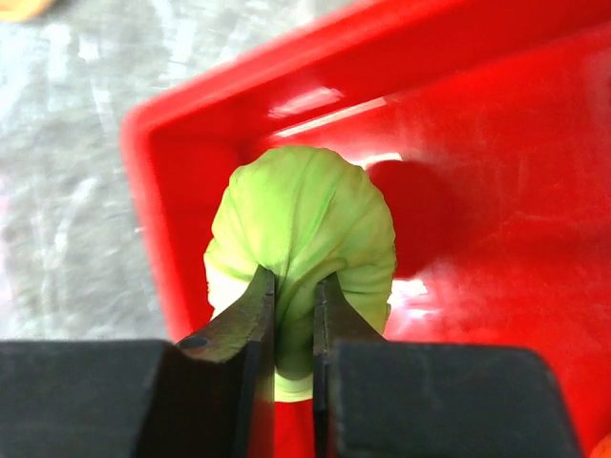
(1) If I drew a straight line from the pale green cabbage-like ball at pixel x=304, y=215 to point x=44, y=284, how long would it be?
[a] 893 mm
[b] 406 mm
Solution: b
(2) Looking at this photo, what's the depth of the pale green cabbage-like ball at pixel x=304, y=215?
[a] 129 mm
[b] 200 mm
Solution: a
(3) the depth at point x=44, y=284?
[a] 93 mm
[b] 45 mm
[c] 194 mm
[d] 405 mm
Solution: d
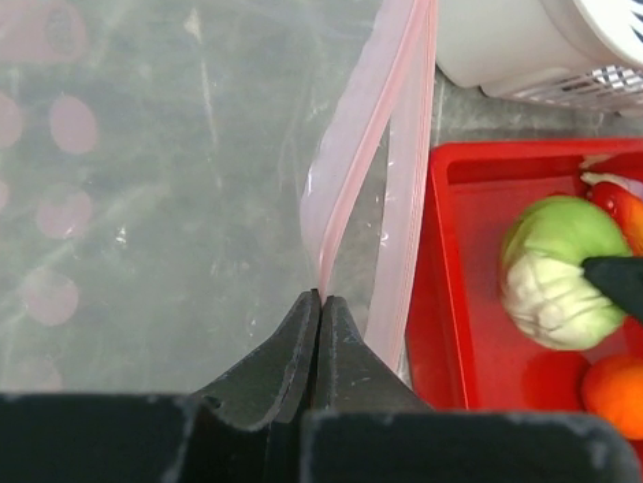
(4) If I drew a straight line from the orange-red oval fruit at pixel x=632, y=220 to point x=58, y=316, how long would it be?
[a] 219 mm
[b] 482 mm
Solution: b
(5) Looking at this photo, what's the depth of point x=271, y=211?
[a] 80 mm
[b] 133 mm
[c] 222 mm
[d] 369 mm
Solution: d
(6) the depth at the orange-red oval fruit at pixel x=632, y=220?
[a] 226 mm
[b] 332 mm
[c] 489 mm
Solution: c
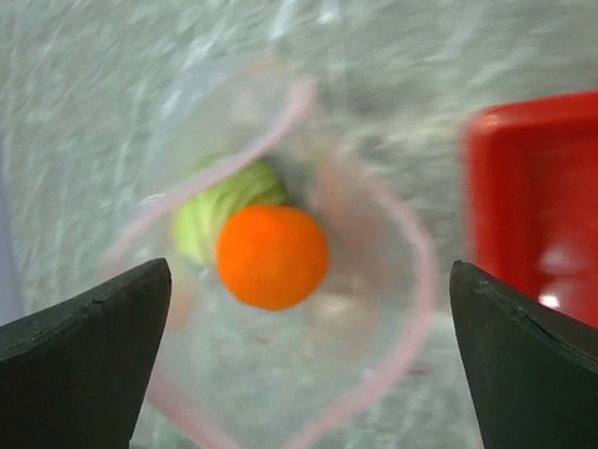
(7) If I drew a straight line from the zipper at pixel x=425, y=279 to the green ball at pixel x=205, y=216, how long would it be?
[a] 90 mm
[b] 338 mm
[c] 654 mm
[d] 175 mm
Solution: d
(8) Looking at this photo, what's the depth of the zipper at pixel x=425, y=279?
[a] 120 mm
[b] 368 mm
[c] 210 mm
Solution: b
(9) the depth at the orange ball at pixel x=273, y=257?
[a] 311 mm
[b] 543 mm
[c] 102 mm
[d] 178 mm
Solution: a
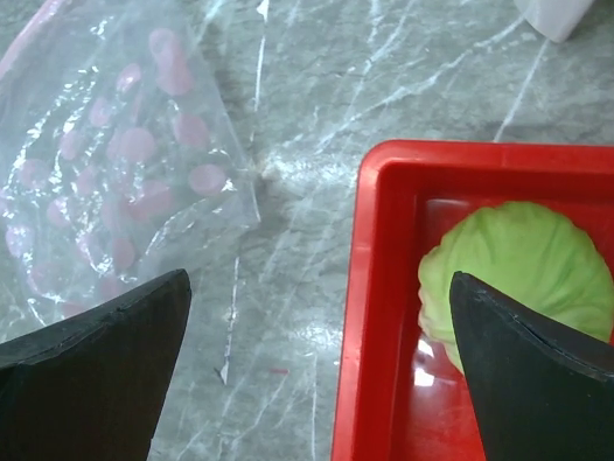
(10) If I drew a straight line from point x=454, y=212 to point x=332, y=276, how long would it be?
[a] 61 mm
[b] 100 mm
[c] 37 mm
[d] 165 mm
Solution: b
(11) Looking at this photo, what's the depth of the green cabbage at pixel x=523, y=264?
[a] 666 mm
[b] 212 mm
[c] 376 mm
Solution: b
(12) the depth at point x=486, y=339?
[a] 189 mm
[b] 113 mm
[c] 316 mm
Solution: b
